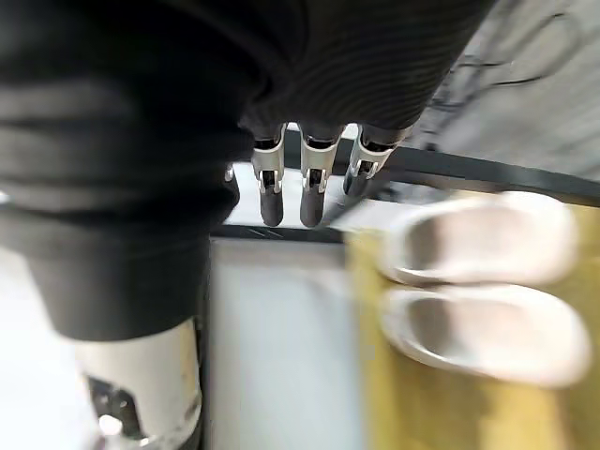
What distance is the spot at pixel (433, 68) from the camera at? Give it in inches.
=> 2.5 inches.
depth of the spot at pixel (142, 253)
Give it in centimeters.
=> 5.0 centimeters.
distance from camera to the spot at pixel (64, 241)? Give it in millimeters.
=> 45 millimeters.
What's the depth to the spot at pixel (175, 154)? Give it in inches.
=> 1.8 inches.
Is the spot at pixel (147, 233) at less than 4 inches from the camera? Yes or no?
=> Yes.
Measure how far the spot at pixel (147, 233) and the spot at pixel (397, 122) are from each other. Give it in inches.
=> 2.8 inches.
